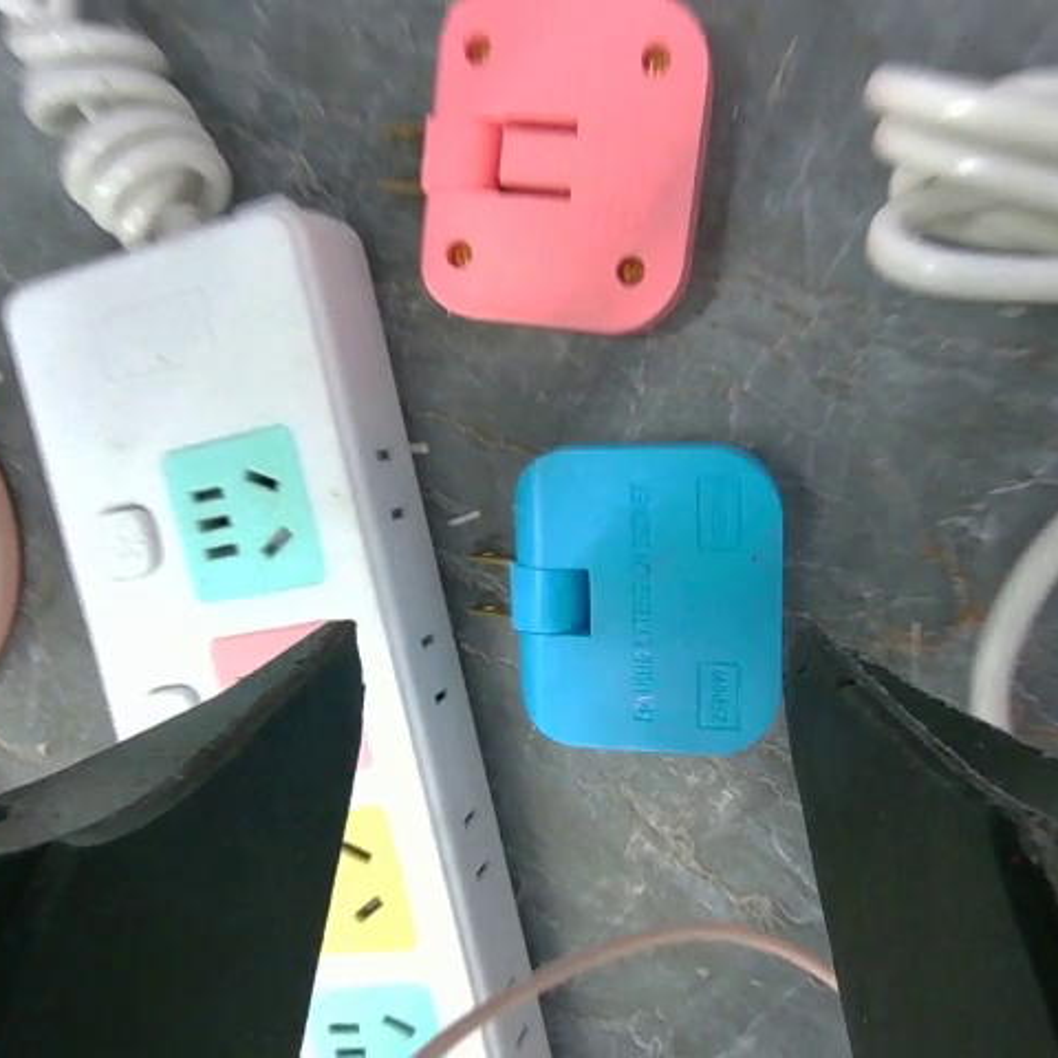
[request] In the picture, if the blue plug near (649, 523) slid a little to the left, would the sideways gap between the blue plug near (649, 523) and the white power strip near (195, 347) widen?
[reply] no
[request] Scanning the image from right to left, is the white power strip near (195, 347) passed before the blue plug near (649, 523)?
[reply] no
